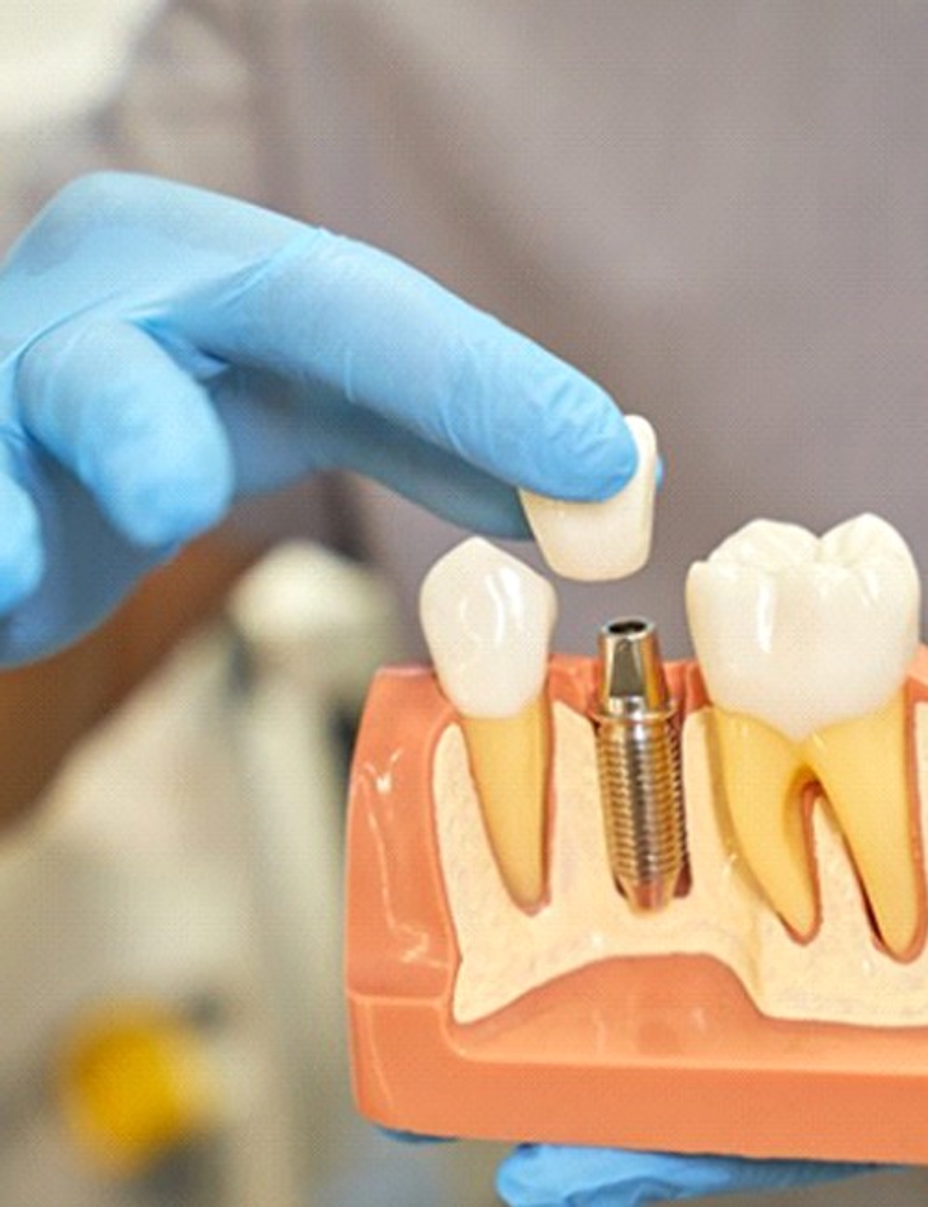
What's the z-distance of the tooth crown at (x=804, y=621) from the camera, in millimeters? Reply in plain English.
Seen from the camera, the tooth crown at (x=804, y=621) lies at a depth of 371 millimeters.
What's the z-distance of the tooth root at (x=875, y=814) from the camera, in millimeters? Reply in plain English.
Seen from the camera, the tooth root at (x=875, y=814) lies at a depth of 383 millimeters.
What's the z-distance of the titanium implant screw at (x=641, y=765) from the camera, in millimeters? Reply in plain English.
Seen from the camera, the titanium implant screw at (x=641, y=765) lies at a depth of 387 millimeters.
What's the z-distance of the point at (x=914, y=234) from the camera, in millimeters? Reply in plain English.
Seen from the camera, the point at (x=914, y=234) lies at a depth of 474 millimeters.
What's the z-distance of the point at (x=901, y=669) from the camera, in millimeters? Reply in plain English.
Seen from the camera, the point at (x=901, y=669) lies at a depth of 374 millimeters.
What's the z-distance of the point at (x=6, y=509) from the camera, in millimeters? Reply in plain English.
Seen from the camera, the point at (x=6, y=509) lies at a depth of 356 millimeters.
